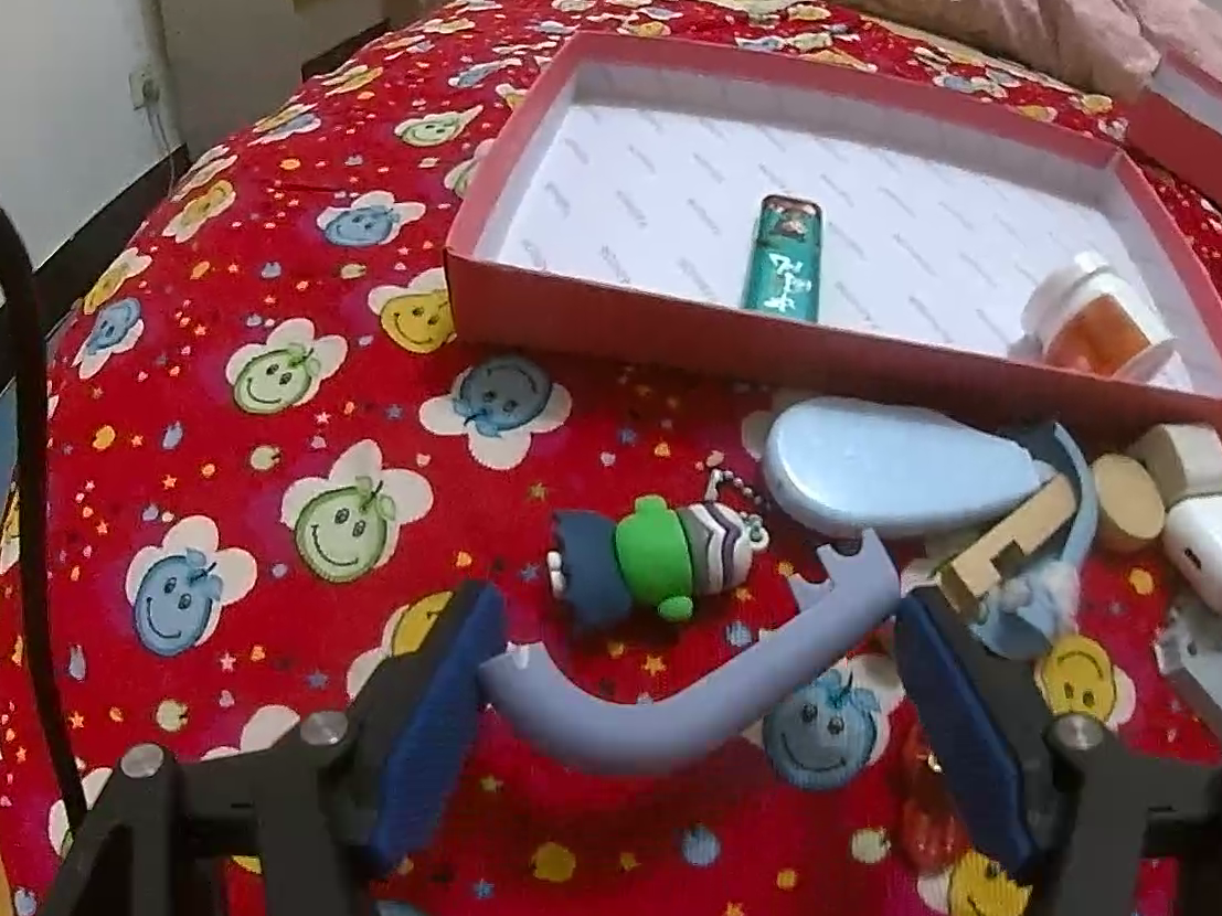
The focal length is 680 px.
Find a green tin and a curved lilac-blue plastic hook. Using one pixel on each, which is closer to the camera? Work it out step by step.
Green tin: pixel (788, 259), depth ~ 21.4 cm
Curved lilac-blue plastic hook: pixel (669, 732), depth ~ 9.4 cm
Comparison: 9.4 < 21.4
Answer: curved lilac-blue plastic hook
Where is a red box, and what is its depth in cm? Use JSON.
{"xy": [549, 298], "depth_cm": 17.3}
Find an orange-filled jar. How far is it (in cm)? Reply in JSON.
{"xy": [1101, 320], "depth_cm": 18.5}
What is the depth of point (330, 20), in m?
1.471
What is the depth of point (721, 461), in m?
0.179
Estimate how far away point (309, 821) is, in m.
0.056
